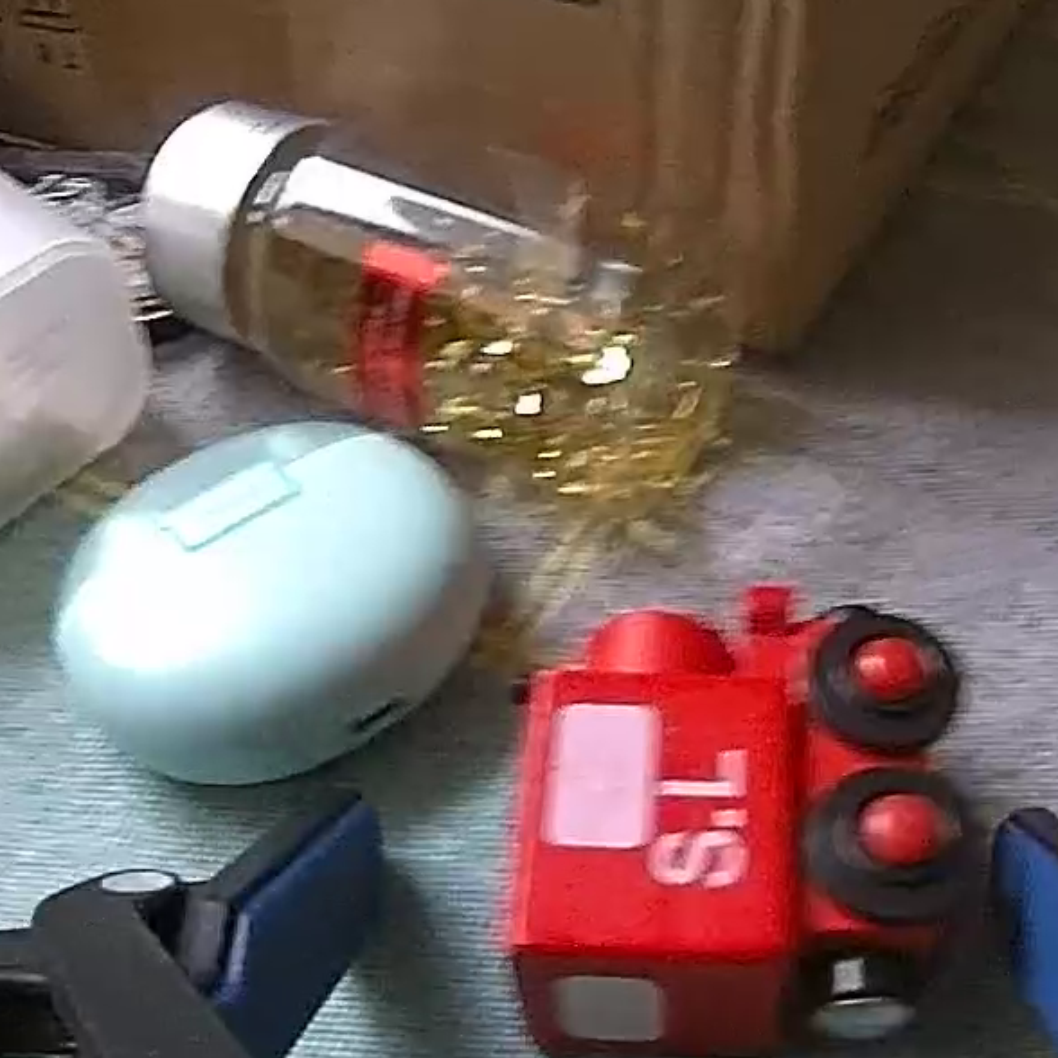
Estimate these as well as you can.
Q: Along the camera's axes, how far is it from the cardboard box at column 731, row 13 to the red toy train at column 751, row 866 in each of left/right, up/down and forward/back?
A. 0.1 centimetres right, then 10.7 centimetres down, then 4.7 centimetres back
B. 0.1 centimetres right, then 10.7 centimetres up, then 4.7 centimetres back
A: A
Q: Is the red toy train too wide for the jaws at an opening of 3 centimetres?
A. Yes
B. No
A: A
